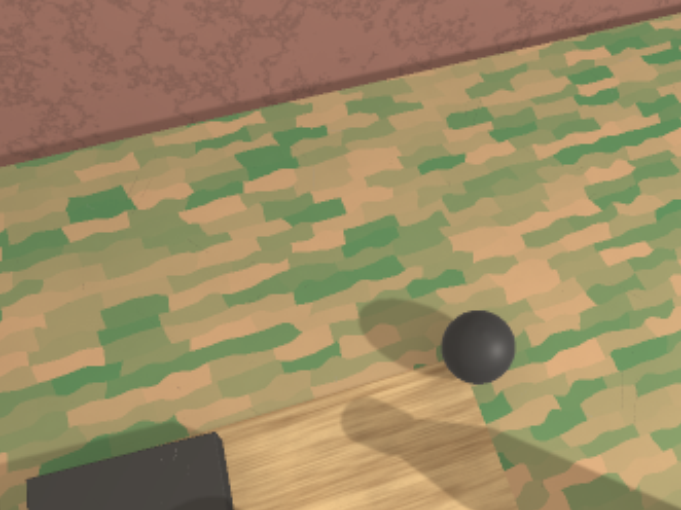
**is the ball @ <478, 346> more distant from the lens than point <326, 64>
(yes/no)**
no

**What's the range from the camera to point <513, 295>?**
Point <513, 295> sits about 498 millimetres away.

**Which one is less deep in the scene, point <132, 434> or point <303, 89>?**
point <132, 434>

**How far does the camera sit from point <321, 274>?**
519 millimetres.

**Can you tell if point <198, 360> is more than 600 millimetres away from the camera? (yes/no)**
no

**Camera-to-point <669, 395> range?**
About 441 millimetres from the camera.

**Using depth, how far is the ball @ <478, 346> from point <513, 295>?**
About 100 millimetres, straight-line.

